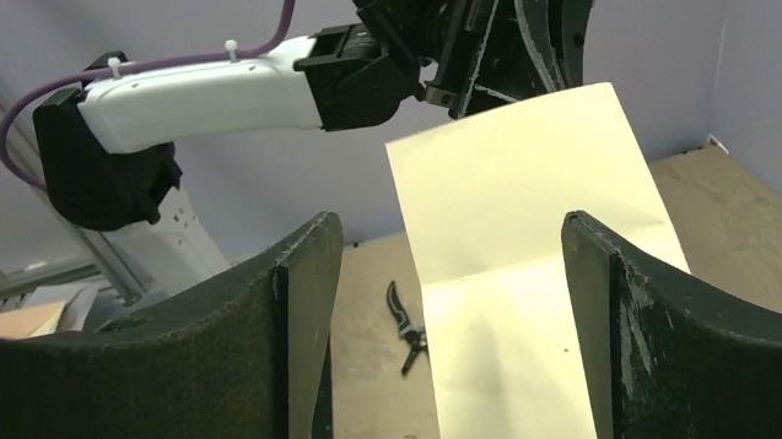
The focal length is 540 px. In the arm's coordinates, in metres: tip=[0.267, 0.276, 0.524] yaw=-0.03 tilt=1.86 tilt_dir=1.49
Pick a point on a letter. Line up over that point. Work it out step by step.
Letter: at (529, 231)
Going straight down, the gripper lands at: (487, 425)
Offset right in the image ≈ 0.025 m
Offset up in the image ≈ 0.060 m
Image right, in the arm's axes = (cos(yaw), sin(yaw)) = (cos(-0.03), sin(-0.03)) = (1.000, -0.030)
Image up, in the arm's axes = (-sin(yaw), cos(yaw)) = (0.030, 1.000)
Move = offset right · image right + offset up · image up = 0.025 · (1.000, -0.030) + 0.060 · (0.030, 1.000) = (0.027, 0.059) m
Goal = tip + move = (0.267, 0.276) + (0.027, 0.059) = (0.294, 0.335) m
Distance to move = √(0.027² + 0.059²) = 0.065 m
Lined up to begin with (within 0.02 m)? 0.065 ≥ 0.02, so no
